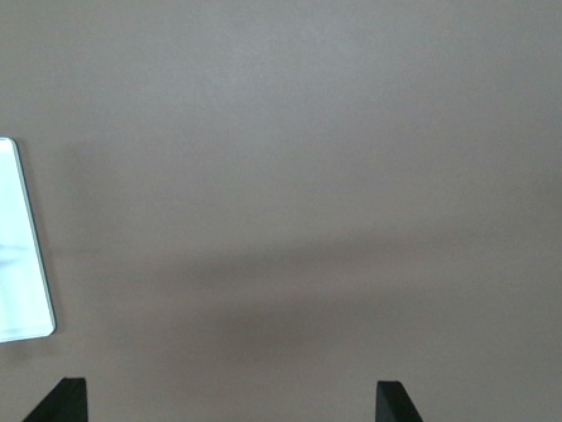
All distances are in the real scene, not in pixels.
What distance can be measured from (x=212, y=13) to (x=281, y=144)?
162mm

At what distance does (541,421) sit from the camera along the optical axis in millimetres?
610

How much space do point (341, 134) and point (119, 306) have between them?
0.332 m

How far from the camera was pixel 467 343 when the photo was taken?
59.3 cm

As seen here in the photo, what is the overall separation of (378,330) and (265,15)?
0.385 meters

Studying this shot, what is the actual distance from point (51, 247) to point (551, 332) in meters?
0.604

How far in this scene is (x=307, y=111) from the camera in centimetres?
54.8

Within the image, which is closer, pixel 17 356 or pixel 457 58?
pixel 457 58

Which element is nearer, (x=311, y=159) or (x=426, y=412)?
(x=311, y=159)

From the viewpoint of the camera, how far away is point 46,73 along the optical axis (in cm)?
53.9

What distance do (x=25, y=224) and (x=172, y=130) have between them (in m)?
0.208

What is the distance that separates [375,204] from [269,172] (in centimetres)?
12.7

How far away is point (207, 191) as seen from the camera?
1.845 ft

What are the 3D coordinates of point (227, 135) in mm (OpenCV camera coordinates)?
(-60, -85, 552)

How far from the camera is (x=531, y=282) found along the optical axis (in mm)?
581

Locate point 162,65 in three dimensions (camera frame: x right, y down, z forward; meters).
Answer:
(-0.133, -0.163, 0.539)

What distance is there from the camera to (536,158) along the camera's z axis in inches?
21.93

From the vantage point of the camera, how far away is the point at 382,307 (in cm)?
58.6

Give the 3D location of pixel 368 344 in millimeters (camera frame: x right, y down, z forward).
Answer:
(104, 160, 593)

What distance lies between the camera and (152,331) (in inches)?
23.25
